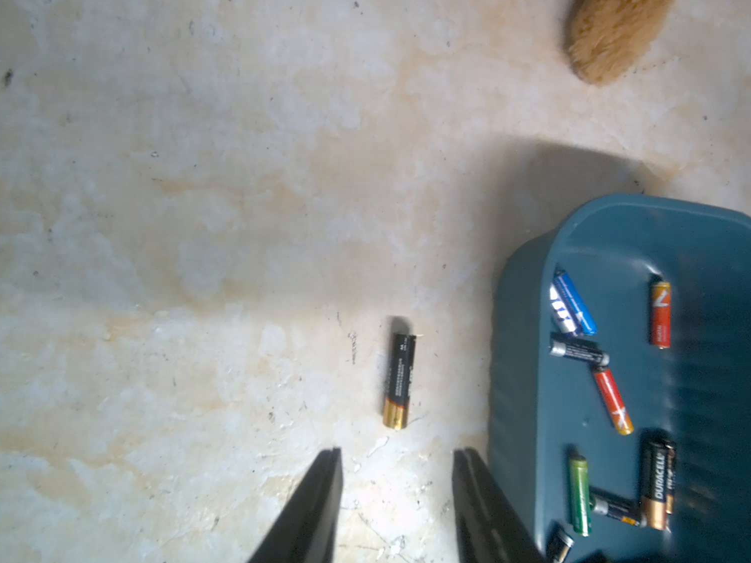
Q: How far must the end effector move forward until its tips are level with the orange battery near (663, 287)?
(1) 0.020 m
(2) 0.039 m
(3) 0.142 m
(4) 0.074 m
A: (3) 0.142 m
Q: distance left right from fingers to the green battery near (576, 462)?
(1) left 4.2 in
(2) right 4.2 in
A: (2) right 4.2 in
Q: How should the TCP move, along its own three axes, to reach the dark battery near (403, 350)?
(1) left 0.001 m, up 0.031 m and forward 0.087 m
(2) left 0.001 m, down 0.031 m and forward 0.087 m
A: (2) left 0.001 m, down 0.031 m and forward 0.087 m
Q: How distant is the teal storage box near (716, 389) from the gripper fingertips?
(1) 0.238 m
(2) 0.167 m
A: (1) 0.238 m
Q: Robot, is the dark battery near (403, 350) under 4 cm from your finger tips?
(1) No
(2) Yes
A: (1) No
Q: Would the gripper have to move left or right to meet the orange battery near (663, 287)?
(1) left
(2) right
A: (2) right
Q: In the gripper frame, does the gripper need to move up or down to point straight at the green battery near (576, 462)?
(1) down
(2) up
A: (1) down
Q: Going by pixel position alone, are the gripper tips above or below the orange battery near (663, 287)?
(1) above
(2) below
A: (2) below
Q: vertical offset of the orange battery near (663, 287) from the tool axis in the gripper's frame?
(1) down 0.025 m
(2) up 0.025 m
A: (1) down 0.025 m
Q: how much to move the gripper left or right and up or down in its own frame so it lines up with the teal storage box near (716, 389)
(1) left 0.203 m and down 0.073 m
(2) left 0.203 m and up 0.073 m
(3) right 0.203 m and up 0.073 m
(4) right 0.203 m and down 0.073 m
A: (4) right 0.203 m and down 0.073 m
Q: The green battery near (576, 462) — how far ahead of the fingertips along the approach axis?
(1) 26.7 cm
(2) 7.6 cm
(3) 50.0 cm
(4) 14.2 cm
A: (2) 7.6 cm
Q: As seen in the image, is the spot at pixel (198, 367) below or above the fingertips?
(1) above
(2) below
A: (1) above
